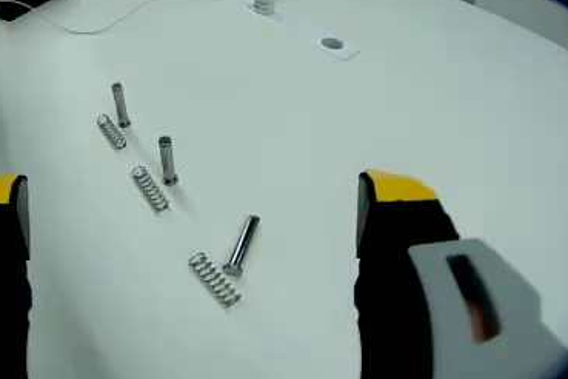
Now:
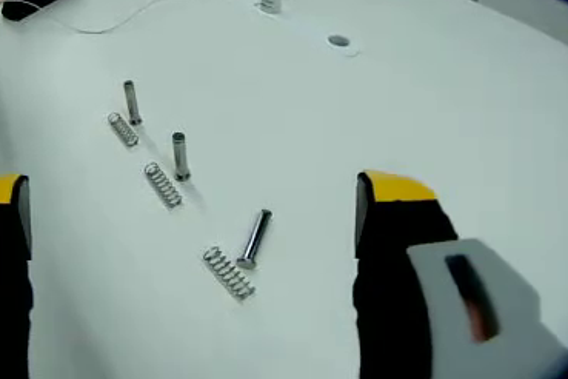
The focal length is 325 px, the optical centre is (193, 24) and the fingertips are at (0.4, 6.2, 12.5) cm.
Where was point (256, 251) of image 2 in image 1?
[242, 258]
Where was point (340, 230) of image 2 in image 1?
[332, 235]
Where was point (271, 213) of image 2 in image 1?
[259, 219]
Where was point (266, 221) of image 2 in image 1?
[254, 226]
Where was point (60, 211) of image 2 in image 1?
[58, 212]
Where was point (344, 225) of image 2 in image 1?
[335, 230]
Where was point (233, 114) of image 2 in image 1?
[223, 117]
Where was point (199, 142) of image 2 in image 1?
[188, 145]
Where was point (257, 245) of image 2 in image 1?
[244, 252]
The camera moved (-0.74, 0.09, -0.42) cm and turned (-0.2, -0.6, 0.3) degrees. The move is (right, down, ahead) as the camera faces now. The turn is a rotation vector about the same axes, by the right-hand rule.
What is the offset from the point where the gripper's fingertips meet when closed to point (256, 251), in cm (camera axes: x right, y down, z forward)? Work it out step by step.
Match in image 1: (242, 258)
Lens distortion: too large to triangulate
Estimated depth ≈ 21.6 cm
Right of the camera ≈ 5.2 cm
Down from the camera ≈ 18.7 cm
From the fingertips = (right, down, depth) − fingertips = (5.2, 18.7, 21.6) − (0.4, 6.2, 12.5) = (4.8, 12.5, 9.1) cm
If I closed now, would that point be between the fingertips? no
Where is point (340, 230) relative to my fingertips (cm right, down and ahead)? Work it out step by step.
Match in image 1: (332, 235)
Lens distortion: too large to triangulate
Estimated depth ≈ 22.6 cm
Right of the camera ≈ 13.2 cm
Down from the camera ≈ 18.4 cm
From the fingertips = (right, down, depth) − fingertips = (13.2, 18.4, 22.6) − (0.4, 6.2, 12.5) = (12.8, 12.2, 10.1) cm
If I closed now, would that point be between the fingertips? no
